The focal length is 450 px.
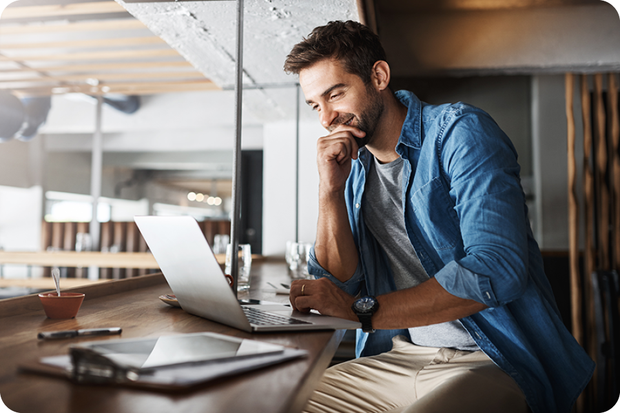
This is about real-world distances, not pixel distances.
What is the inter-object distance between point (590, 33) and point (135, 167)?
7.51 metres

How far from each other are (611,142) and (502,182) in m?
2.94

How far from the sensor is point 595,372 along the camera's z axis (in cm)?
294

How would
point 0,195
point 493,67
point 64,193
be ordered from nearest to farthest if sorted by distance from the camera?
point 493,67 < point 0,195 < point 64,193

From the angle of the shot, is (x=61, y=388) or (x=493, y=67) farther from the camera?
(x=493, y=67)

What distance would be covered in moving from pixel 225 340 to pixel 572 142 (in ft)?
10.5

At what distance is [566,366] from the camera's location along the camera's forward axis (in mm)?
1062

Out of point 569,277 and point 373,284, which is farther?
point 569,277

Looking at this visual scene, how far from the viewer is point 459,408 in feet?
3.03

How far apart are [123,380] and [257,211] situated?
576cm

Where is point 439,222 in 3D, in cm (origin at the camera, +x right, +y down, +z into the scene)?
(34, 4, 117)

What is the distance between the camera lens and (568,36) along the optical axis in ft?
9.36

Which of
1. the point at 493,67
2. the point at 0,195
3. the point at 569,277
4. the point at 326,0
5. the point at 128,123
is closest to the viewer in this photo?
the point at 326,0

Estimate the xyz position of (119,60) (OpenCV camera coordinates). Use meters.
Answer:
(-1.60, -1.22, 3.77)

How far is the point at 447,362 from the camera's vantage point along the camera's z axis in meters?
1.15

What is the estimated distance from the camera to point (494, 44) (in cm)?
294

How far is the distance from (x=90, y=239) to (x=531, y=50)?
5.49 metres

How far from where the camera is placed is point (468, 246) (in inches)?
38.4

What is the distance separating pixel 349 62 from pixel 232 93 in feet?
8.73

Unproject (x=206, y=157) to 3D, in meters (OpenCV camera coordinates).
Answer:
(-1.79, -0.86, 7.80)

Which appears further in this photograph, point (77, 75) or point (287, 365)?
point (77, 75)

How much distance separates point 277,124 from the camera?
3.72 m

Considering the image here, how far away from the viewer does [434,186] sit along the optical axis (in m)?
1.16
